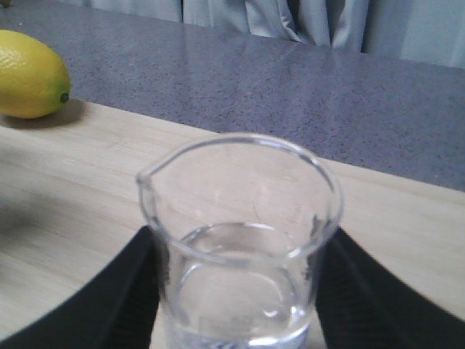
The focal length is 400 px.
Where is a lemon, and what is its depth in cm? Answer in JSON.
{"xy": [21, 80], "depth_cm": 28.8}
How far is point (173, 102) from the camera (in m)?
0.405
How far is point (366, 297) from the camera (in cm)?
7.6
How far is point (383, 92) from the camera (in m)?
0.449
